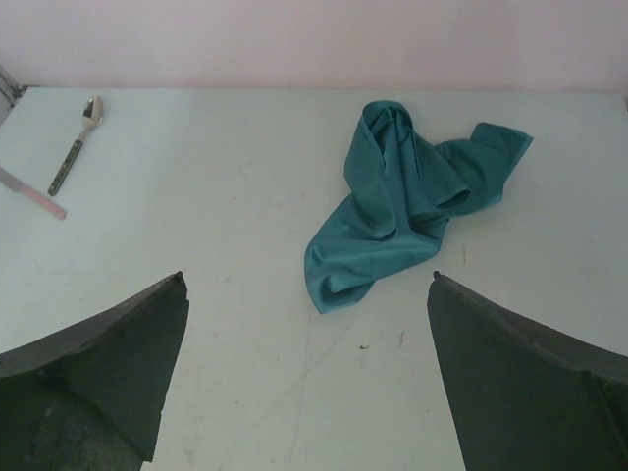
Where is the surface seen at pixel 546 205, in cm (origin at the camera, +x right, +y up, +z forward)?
(31.7, 4.1, 57.7)

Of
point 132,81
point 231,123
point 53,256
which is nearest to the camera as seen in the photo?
point 53,256

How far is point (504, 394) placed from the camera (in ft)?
0.302

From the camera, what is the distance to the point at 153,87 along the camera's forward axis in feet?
2.653

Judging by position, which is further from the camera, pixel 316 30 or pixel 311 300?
pixel 316 30

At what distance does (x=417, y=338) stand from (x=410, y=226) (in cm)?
14.1

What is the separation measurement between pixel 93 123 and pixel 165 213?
27.1cm

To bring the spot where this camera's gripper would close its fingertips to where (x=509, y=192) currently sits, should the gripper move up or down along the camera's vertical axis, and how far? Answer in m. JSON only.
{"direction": "up", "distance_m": 0.077}

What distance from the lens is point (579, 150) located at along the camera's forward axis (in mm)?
617

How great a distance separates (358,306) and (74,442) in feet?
1.537

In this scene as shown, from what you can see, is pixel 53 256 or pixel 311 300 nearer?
pixel 311 300

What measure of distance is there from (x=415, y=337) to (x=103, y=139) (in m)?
0.625

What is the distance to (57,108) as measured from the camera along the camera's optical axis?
81.2 cm

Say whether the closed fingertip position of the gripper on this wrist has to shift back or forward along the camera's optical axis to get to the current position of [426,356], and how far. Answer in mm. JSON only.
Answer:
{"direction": "forward", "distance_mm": 341}

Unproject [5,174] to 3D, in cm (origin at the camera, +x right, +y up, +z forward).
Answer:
(-54.2, 10.8, 73.0)

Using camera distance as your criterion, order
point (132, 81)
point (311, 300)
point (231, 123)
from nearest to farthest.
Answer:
point (311, 300)
point (231, 123)
point (132, 81)

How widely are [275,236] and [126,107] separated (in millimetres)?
427

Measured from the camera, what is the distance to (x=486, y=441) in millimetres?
101

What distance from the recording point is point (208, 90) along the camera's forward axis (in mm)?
783

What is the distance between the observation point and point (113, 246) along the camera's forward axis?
0.624 m

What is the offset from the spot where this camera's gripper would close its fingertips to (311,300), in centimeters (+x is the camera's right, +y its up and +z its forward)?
(-0.1, -6.7, 39.5)

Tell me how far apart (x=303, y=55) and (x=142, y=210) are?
363 millimetres

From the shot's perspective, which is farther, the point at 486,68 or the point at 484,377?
the point at 486,68

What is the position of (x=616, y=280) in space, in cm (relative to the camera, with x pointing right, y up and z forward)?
(36.8, -5.4, 51.2)

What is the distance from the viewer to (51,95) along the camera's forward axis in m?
0.834

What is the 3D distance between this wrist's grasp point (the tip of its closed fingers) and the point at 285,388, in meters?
0.379

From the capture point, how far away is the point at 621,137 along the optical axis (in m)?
0.621
